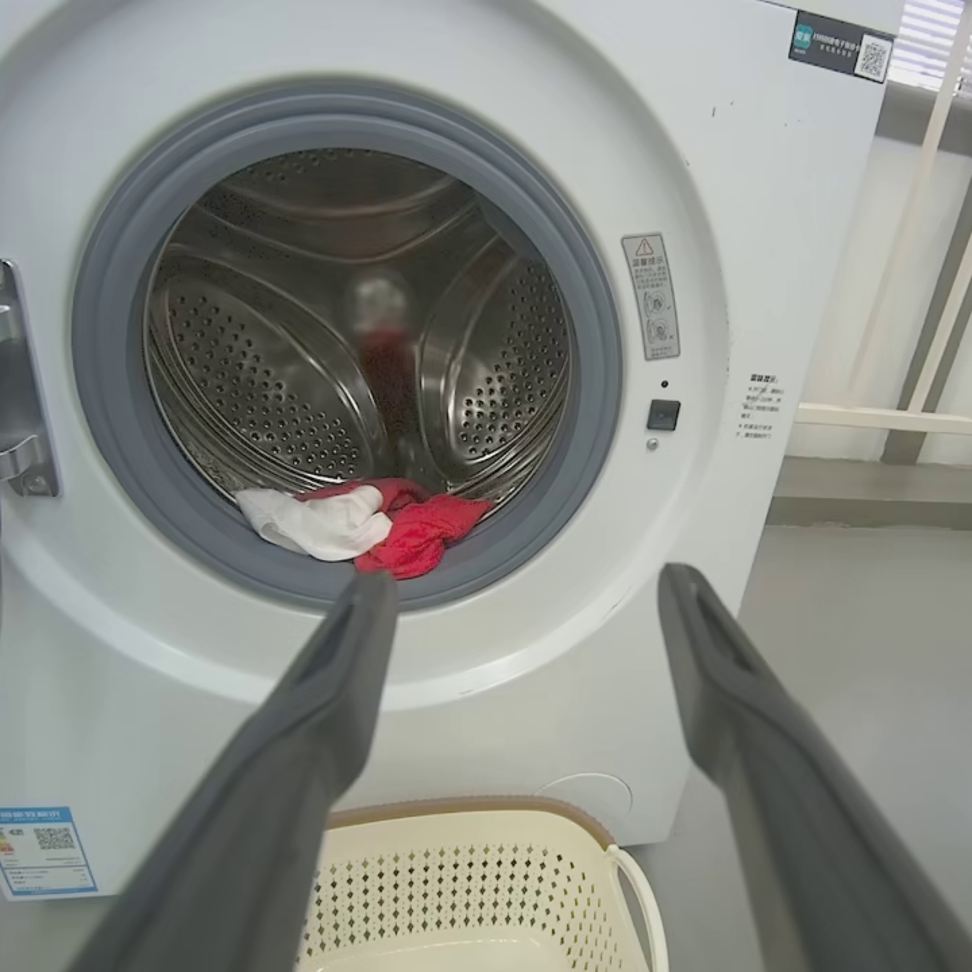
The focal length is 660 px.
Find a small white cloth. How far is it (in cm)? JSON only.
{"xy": [328, 528], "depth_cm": 51.5}
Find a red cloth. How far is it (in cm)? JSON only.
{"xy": [431, 517], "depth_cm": 52.5}
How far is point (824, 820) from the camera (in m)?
0.06
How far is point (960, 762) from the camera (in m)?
0.86
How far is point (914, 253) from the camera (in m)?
1.50
